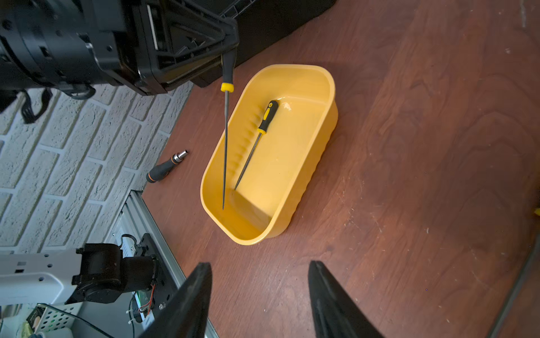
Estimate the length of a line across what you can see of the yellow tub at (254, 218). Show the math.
True size ≈ 24.4 cm
Edges: (228, 236), (309, 65)
Apparent size = sqrt((309 - 228)^2 + (236 - 65)^2) = 189 px
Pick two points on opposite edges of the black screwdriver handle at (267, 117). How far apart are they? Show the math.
True size ≈ 6.1 cm
Edges: (260, 132), (275, 101)
Apparent size = sqrt((275 - 260)^2 + (132 - 101)^2) = 34 px
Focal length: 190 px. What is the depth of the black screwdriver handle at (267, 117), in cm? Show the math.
Distance = focal length * true size / apparent size = 190 * 6.1 / 34 = 34.1 cm
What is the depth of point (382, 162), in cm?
23.4
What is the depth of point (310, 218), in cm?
26.6
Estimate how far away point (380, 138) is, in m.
0.242
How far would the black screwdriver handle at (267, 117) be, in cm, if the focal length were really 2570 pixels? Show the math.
Distance = focal length * true size / apparent size = 2570 * 6.1 / 34 = 461.1 cm
